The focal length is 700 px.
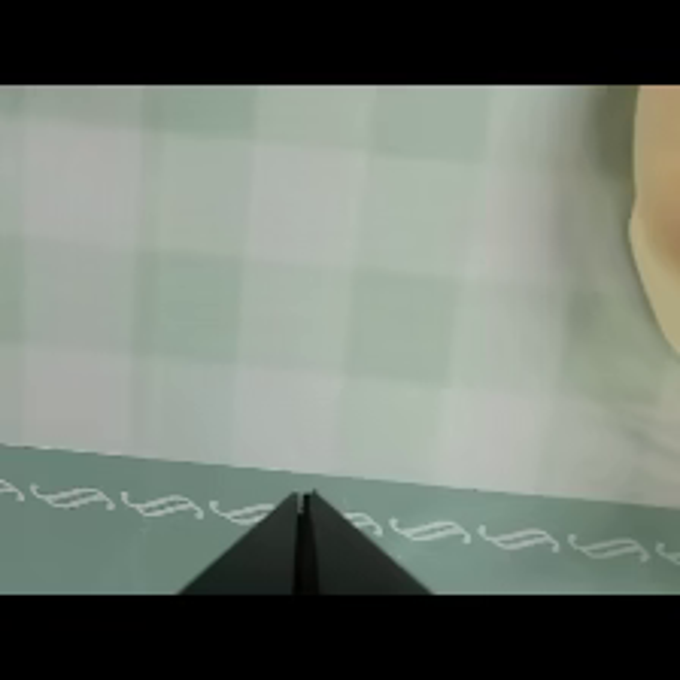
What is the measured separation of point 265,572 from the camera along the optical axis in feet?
0.461

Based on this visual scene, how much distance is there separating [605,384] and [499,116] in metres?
0.107

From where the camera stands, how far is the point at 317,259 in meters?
0.257

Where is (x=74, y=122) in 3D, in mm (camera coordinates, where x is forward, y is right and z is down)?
(248, -79, -91)

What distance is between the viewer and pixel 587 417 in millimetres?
268

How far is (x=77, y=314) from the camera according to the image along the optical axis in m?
0.264

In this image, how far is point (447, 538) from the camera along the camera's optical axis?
0.280 m

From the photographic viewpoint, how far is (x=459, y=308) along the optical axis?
260 mm

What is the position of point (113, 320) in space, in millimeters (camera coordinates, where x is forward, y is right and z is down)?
(264, -69, -22)

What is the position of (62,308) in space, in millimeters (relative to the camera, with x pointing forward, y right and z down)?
(264, -88, -26)

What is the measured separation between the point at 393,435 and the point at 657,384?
102mm

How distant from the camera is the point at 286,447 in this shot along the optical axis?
0.274 m

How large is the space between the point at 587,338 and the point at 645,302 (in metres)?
0.024

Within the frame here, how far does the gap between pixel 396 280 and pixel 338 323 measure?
0.087 ft

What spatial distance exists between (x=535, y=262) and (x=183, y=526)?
171 mm

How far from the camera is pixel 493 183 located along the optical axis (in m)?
0.250

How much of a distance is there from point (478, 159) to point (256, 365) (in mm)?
110

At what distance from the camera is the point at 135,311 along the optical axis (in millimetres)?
263
